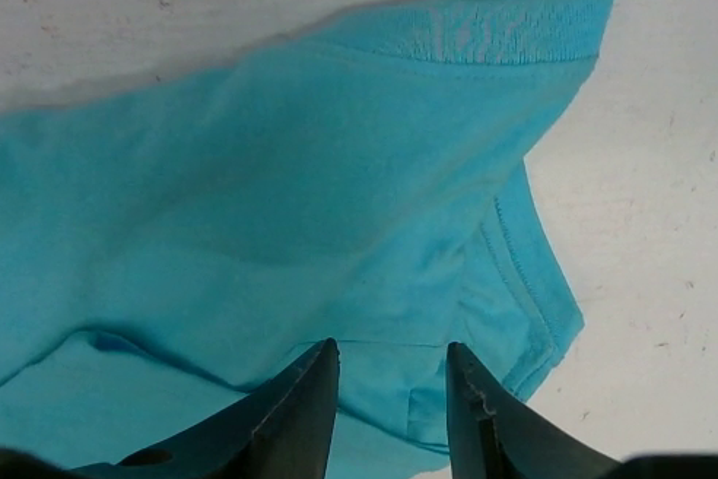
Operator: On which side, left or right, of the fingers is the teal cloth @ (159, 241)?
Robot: left
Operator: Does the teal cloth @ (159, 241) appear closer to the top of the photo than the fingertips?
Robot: yes
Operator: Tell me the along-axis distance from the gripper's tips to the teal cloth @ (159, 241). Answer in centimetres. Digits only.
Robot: 4
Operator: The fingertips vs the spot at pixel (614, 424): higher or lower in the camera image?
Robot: higher
